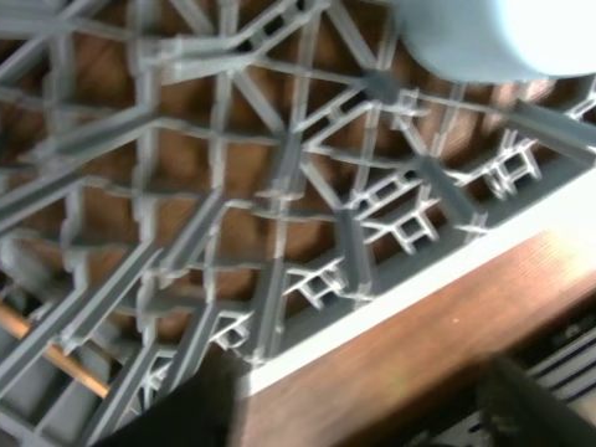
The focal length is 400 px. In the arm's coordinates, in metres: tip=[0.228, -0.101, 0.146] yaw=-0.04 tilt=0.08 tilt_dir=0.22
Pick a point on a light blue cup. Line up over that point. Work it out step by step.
Light blue cup: pixel (534, 30)
Spot straight below the gripper: (337, 182)
Offset right in the image: about 0.052 m
Offset up in the image: about 0.074 m
Image right, in the arm's axes = (cos(yaw), sin(yaw)) = (cos(-0.04), sin(-0.04)) = (0.999, -0.040)
Image up, in the arm's axes = (-sin(yaw), cos(yaw)) = (0.040, 0.999)
Move = offset right * image right + offset up * image up = 0.052 * (0.999, -0.040) + 0.074 * (0.040, 0.999) = (0.055, 0.072) m
New position = tip + move = (0.228, -0.101) + (0.055, 0.072) = (0.283, -0.029) m
Distance to move = sqrt(0.055^2 + 0.072^2) = 0.091 m
Lined up before the move (within 0.02 m)? 0.091 >= 0.02, so no
